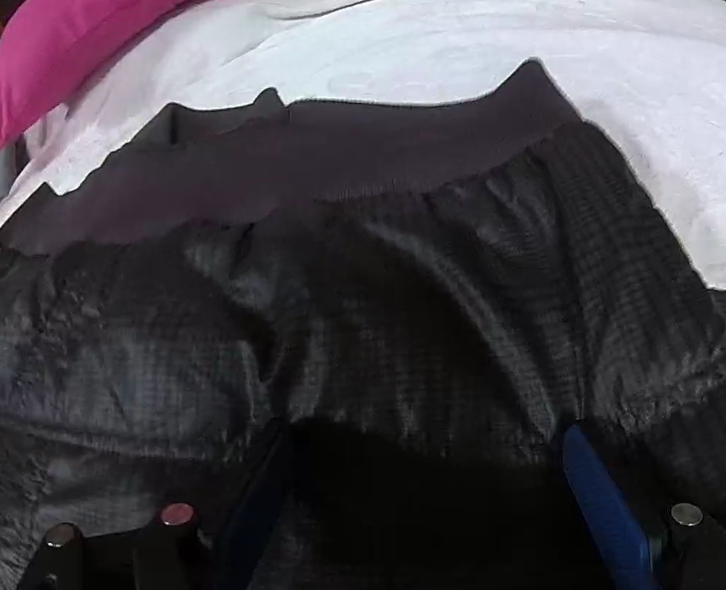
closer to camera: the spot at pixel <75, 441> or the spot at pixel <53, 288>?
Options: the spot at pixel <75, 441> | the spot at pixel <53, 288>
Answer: the spot at pixel <75, 441>
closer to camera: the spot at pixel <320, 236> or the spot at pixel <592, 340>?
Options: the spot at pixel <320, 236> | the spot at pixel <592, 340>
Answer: the spot at pixel <592, 340>
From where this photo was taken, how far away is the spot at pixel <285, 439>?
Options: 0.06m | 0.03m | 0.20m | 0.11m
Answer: 0.11m
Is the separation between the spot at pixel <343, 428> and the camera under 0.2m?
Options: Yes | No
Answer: Yes
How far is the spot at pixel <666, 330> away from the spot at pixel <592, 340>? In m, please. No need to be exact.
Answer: 0.02m.
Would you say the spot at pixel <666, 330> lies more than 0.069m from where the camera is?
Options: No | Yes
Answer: Yes
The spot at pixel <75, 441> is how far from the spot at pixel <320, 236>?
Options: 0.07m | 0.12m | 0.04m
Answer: 0.12m
